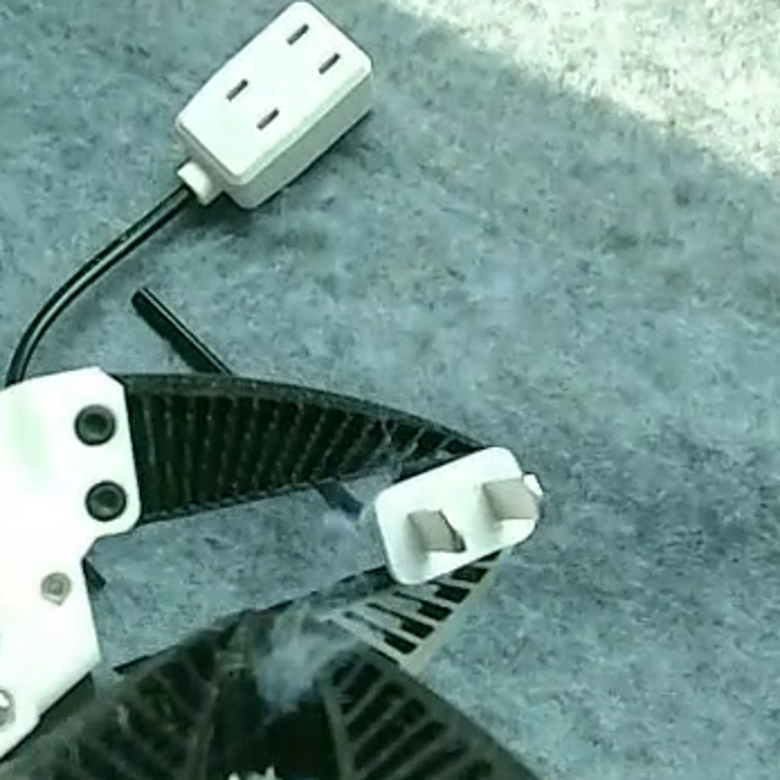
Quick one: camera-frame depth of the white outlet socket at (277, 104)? 26.5 cm.
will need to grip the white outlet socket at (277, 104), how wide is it 3.4 cm.
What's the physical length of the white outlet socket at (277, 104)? 5.7 cm.
